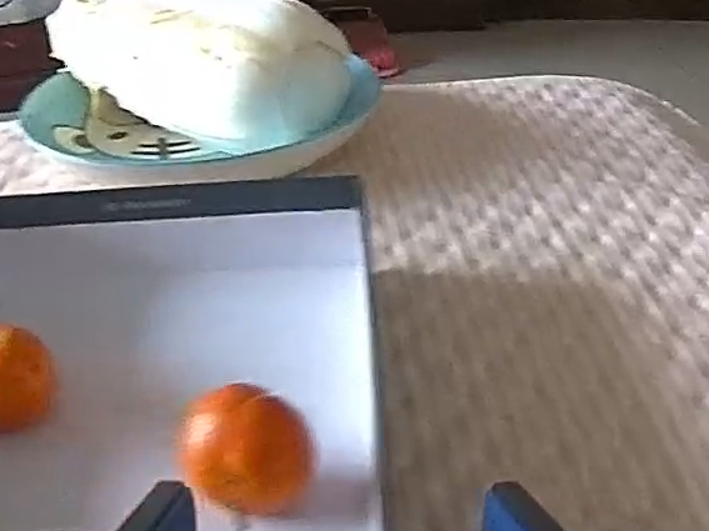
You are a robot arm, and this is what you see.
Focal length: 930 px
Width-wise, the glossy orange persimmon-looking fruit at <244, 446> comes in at 41 mm.
